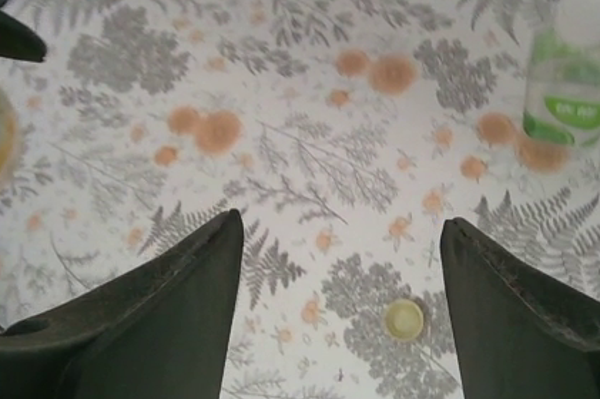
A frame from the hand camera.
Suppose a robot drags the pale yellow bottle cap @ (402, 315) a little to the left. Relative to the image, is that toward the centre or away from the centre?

Toward the centre.

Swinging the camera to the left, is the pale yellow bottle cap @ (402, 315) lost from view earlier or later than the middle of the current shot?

Earlier.

